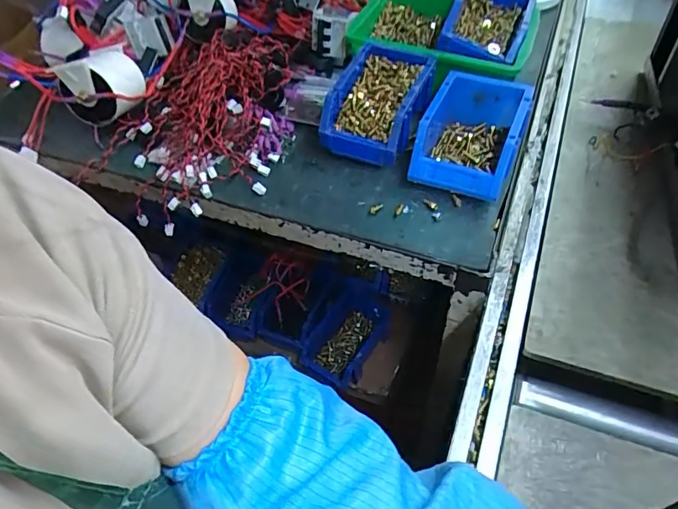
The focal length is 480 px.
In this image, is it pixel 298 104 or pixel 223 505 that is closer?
pixel 223 505

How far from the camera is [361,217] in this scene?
56.2cm

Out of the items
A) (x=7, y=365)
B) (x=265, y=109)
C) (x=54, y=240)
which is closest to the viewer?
(x=7, y=365)

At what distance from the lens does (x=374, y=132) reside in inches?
22.93

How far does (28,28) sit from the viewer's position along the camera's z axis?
4.659ft

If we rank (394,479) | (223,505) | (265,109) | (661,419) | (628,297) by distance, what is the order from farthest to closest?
1. (265,109)
2. (628,297)
3. (661,419)
4. (394,479)
5. (223,505)

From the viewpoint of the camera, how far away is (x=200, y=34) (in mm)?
743

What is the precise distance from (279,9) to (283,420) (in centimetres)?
68.2

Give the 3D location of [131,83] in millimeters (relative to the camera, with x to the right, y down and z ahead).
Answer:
(-272, -224, 643)

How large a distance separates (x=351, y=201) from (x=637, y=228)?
1.093 feet

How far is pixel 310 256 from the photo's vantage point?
928mm

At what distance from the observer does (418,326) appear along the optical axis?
35.13 inches

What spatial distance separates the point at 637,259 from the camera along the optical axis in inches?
20.01

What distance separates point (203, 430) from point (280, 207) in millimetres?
368

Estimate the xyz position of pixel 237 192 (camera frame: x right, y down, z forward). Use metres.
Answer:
(-0.122, -0.074, 0.581)

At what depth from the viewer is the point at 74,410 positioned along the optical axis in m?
0.192

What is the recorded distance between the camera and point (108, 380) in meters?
0.207

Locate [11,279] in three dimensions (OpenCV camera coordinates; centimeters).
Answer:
(-12.1, 0.9, 18.2)

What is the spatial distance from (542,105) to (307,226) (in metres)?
0.448

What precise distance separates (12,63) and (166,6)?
0.234 m

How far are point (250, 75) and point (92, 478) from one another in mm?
551

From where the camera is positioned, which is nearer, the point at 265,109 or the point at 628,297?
the point at 628,297

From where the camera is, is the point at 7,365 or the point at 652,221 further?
the point at 652,221
